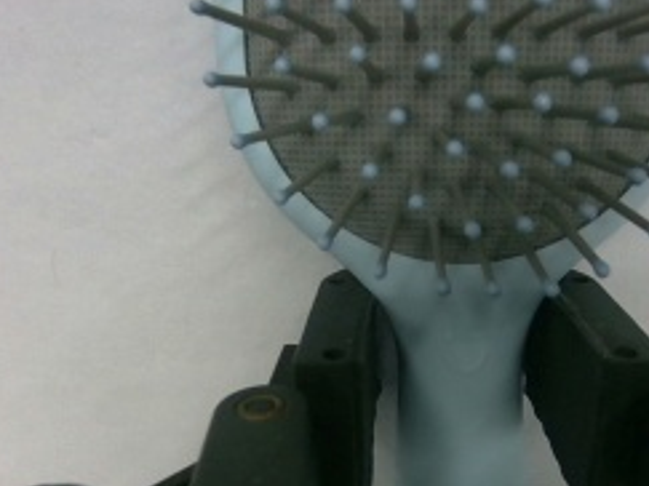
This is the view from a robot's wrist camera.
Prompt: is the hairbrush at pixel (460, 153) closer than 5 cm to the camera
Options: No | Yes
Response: No

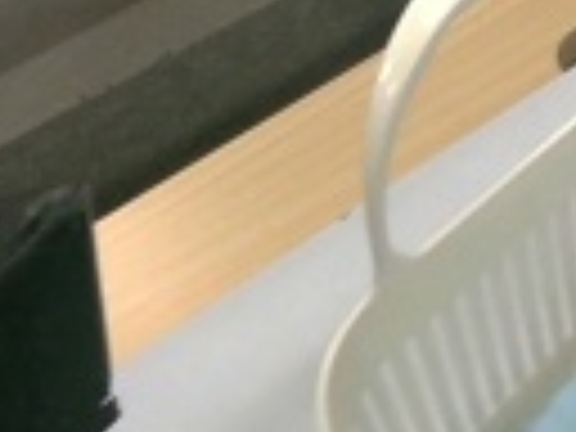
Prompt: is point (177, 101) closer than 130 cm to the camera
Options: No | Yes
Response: No

